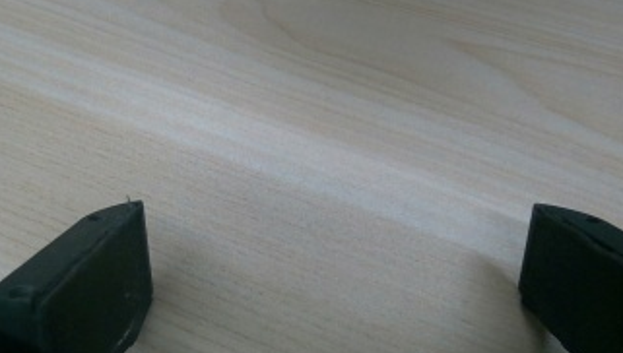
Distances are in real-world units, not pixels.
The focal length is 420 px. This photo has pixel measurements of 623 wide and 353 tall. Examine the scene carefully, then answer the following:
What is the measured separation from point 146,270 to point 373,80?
8.7 centimetres

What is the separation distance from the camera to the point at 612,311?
68 mm

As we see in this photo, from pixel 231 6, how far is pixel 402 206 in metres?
0.092

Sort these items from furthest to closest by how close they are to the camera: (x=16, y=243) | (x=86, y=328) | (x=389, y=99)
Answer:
(x=389, y=99) > (x=16, y=243) > (x=86, y=328)

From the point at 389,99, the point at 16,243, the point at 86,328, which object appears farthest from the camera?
the point at 389,99

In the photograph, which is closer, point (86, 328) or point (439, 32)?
point (86, 328)

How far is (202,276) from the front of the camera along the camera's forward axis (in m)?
0.100

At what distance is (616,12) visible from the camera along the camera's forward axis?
0.498 ft

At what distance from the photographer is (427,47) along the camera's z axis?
141mm

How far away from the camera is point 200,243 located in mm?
104

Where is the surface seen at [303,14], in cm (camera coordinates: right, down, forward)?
(-0.3, -5.6, 14.7)

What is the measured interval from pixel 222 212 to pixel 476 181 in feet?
0.226

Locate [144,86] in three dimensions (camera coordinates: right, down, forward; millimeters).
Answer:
(-51, -28, 129)

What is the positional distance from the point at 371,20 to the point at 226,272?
3.86 inches

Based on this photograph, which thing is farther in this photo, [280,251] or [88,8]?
[88,8]

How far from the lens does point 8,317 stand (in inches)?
1.93

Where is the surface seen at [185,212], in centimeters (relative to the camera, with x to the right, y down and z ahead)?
(-3.3, 0.9, 10.8)

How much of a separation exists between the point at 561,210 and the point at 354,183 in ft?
0.160

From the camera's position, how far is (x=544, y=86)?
0.134 meters

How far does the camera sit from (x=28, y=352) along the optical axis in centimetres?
5.0

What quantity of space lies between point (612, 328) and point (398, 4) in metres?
0.120

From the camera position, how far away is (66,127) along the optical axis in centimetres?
12.1

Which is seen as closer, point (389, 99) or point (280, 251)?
point (280, 251)
